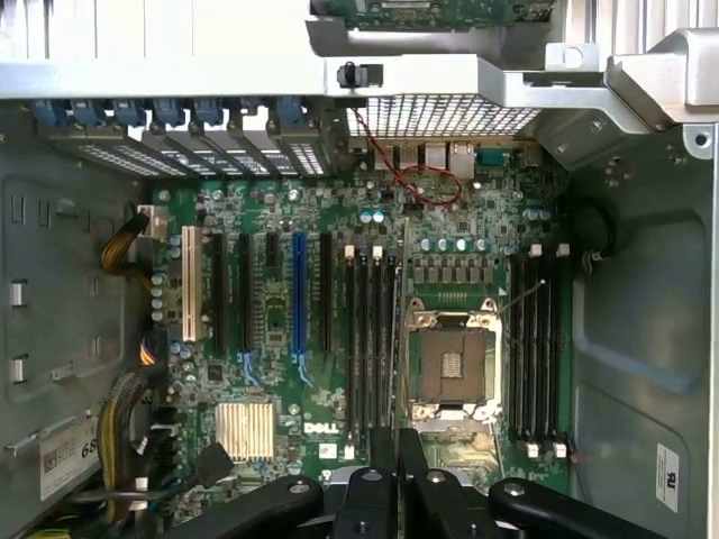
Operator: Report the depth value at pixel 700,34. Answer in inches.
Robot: From where the picture was taken, pixel 700,34 is about 7.3 in away.
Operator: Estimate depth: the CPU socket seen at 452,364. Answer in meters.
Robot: The z-distance from the camera to the CPU socket seen at 452,364 is 0.339 m.
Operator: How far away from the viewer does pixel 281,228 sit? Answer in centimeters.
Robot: Relative to the camera, pixel 281,228 sits at a depth of 34.1 cm.
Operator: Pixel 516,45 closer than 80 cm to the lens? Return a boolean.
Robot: true
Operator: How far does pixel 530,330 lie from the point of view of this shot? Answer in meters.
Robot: The estimated depth of pixel 530,330 from the camera is 0.335 m.
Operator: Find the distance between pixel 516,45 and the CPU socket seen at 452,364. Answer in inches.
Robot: The actual distance between pixel 516,45 and the CPU socket seen at 452,364 is close to 10.1 in.
